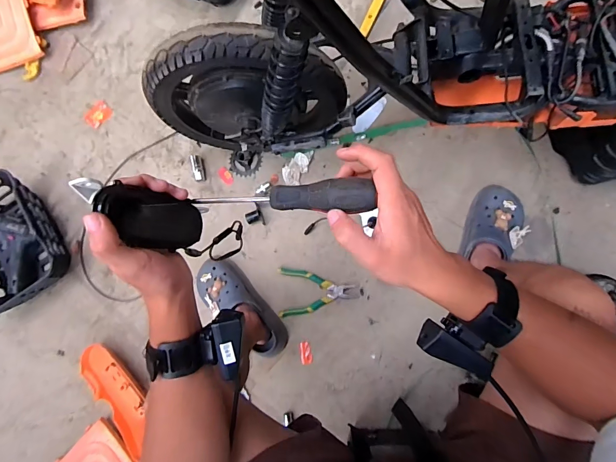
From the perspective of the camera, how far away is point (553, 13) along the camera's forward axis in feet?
1.99

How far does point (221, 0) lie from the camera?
3.239 feet

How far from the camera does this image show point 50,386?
0.96 meters

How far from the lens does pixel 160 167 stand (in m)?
0.99

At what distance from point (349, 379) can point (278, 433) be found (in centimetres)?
38.7

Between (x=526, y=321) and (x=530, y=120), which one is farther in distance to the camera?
(x=530, y=120)

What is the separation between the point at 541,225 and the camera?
82.1 centimetres

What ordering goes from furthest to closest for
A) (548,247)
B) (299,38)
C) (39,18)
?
(39,18) > (548,247) > (299,38)

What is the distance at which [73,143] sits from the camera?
1025mm

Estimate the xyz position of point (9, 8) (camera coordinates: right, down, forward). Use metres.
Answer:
(-0.869, -0.650, 1.059)

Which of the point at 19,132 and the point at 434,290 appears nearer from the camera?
the point at 434,290

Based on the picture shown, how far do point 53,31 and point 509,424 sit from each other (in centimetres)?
142.6

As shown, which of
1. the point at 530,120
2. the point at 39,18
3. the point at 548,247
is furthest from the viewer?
the point at 39,18

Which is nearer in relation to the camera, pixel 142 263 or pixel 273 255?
pixel 142 263

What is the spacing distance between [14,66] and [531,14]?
1338 millimetres

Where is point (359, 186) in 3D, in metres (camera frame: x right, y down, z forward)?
(0.045, -0.040, 0.321)

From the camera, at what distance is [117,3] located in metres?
1.08

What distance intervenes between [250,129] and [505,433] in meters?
0.64

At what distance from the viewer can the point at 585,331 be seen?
31.9cm

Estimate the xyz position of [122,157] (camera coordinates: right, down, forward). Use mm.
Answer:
(-515, -205, 1009)

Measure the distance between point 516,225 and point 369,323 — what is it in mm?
390

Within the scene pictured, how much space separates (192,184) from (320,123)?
402 mm

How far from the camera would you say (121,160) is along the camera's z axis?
39.60 inches
